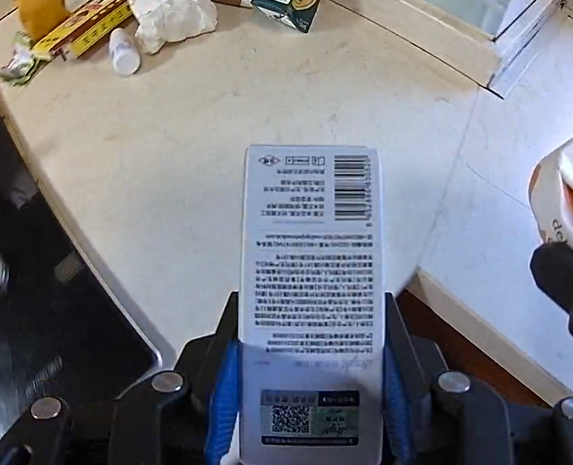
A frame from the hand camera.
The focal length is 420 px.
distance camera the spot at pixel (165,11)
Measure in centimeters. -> approx. 33.1 cm
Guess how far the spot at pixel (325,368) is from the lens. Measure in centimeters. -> approx. 10.0 cm
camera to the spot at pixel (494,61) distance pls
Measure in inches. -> approx. 12.3 in
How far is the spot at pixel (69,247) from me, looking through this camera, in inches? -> approx. 10.6 in
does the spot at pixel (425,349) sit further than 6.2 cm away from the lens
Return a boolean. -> true
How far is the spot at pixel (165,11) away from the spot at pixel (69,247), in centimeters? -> approx. 22.3 cm
